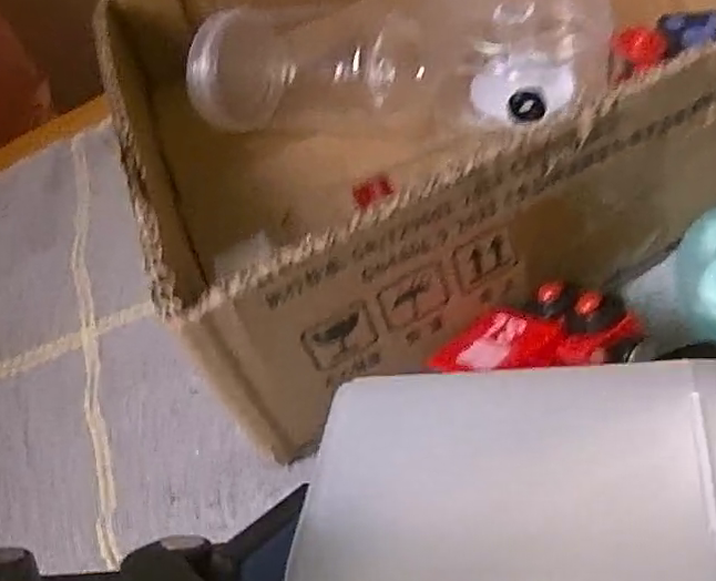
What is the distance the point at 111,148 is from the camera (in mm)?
415

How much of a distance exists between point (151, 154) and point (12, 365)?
0.104 meters

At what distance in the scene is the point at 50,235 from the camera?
1.237ft

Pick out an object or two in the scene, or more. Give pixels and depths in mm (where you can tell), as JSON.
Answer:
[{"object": "clear plastic bottle", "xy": [397, 47]}, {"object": "frosted white box", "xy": [551, 525], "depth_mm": 112}, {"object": "cardboard box", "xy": [519, 222], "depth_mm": 236}]

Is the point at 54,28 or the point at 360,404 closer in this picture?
the point at 360,404

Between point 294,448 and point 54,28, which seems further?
point 54,28

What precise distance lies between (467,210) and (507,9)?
0.393ft

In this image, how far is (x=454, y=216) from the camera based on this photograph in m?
0.224

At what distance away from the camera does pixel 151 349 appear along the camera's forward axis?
0.315 m

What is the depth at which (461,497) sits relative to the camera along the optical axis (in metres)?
0.120

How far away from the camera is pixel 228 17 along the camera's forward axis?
0.335m

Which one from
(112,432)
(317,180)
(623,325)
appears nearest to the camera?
(623,325)

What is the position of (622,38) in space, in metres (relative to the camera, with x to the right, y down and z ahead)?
(0.099, -0.099, 0.298)

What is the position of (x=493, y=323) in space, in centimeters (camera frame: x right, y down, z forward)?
(4.1, 1.0, 24.8)

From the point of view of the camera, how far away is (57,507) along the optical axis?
0.275m

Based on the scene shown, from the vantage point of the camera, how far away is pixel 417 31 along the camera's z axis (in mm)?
309

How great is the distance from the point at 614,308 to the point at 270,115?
186 millimetres

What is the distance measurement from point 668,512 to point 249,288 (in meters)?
0.128
